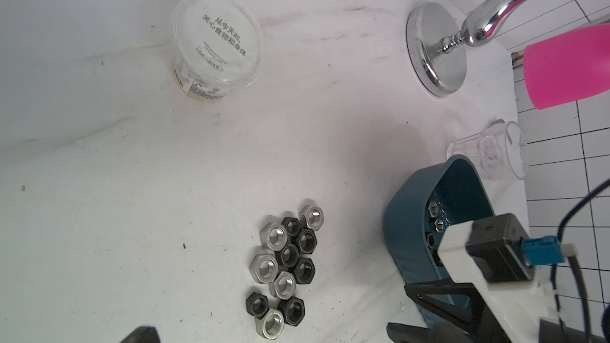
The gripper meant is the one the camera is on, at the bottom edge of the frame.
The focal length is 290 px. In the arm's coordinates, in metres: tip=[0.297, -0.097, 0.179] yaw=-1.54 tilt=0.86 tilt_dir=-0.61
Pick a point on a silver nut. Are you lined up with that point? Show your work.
Silver nut: at (265, 265)
Spot straight below the gripper: (169, 274)
Offset right in the picture ~ 0.086 m
Offset up in the picture ~ 0.001 m
Picture right, in the arm's axes = (cos(yaw), sin(yaw)) = (cos(-1.54), sin(-1.54)) = (0.031, -1.000)
Picture up, in the arm's axes = (-sin(yaw), cos(yaw)) = (1.000, 0.031)
Move = offset right * picture right + offset up * picture up = 0.086 * (0.031, -1.000) + 0.001 * (1.000, 0.031) = (0.004, -0.086) m
Target = tip + move = (0.297, -0.097) + (0.004, -0.086) = (0.301, -0.183) m
Length of the move = sqrt(0.004**2 + (-0.086)**2) = 0.086 m
Lined up (within 0.02 m)? 0.086 >= 0.02, so no
